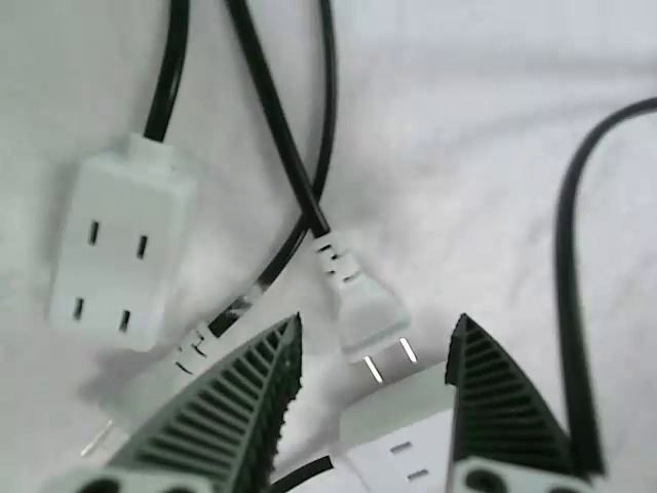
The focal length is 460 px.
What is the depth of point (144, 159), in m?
0.128
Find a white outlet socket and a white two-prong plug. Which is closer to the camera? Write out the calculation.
White outlet socket: pixel (118, 248), depth: about 12.6 cm
White two-prong plug: pixel (361, 309), depth: about 14.7 cm
Compare the depths: 12.6 < 14.7
Answer: white outlet socket
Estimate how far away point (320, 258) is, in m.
0.144
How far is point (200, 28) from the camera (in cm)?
12.8
